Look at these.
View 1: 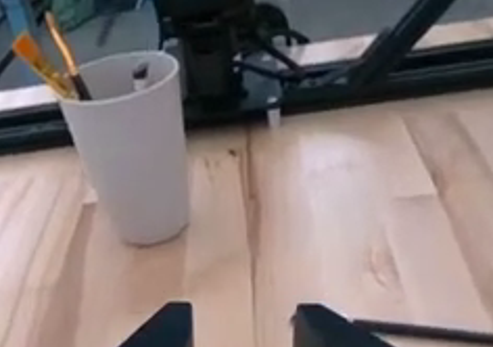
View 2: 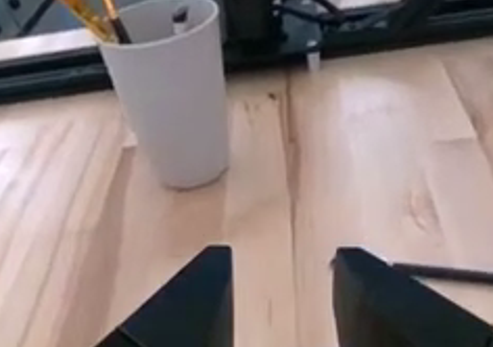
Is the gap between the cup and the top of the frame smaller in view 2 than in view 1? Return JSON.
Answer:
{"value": "yes"}
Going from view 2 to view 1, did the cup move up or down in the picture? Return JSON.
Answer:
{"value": "down"}
